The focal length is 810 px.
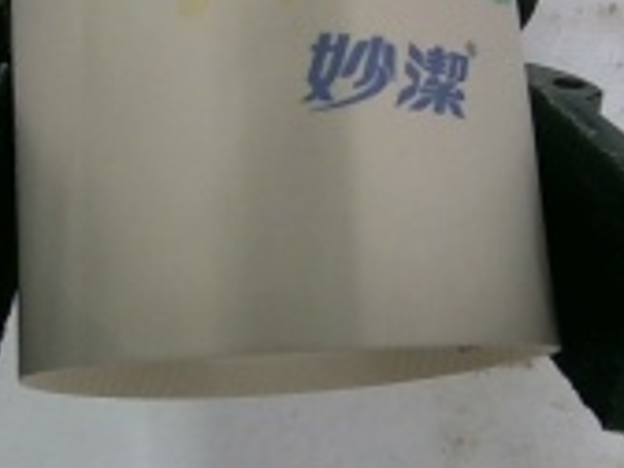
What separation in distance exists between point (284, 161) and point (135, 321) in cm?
1.6

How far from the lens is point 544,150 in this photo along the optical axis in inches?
3.34

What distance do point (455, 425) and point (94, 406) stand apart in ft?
0.300

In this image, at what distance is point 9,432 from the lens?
197mm

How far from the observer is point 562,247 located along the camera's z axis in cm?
8.4

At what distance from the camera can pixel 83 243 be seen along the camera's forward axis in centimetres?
6.2

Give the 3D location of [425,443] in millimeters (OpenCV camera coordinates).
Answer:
(27, 52, 215)

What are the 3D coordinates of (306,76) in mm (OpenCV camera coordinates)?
(-1, -12, 60)

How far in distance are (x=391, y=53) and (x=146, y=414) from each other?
0.161m

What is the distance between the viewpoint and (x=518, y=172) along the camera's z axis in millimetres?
71

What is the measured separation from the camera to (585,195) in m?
0.079

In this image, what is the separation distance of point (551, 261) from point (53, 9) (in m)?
0.055

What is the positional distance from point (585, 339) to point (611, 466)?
0.508 ft

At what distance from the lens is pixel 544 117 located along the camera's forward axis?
85mm

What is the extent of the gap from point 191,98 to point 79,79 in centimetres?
1.1

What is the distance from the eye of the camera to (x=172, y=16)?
0.061m

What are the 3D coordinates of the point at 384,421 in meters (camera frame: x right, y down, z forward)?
(0.017, 0.047, 0.214)

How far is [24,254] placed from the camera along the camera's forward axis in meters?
0.069
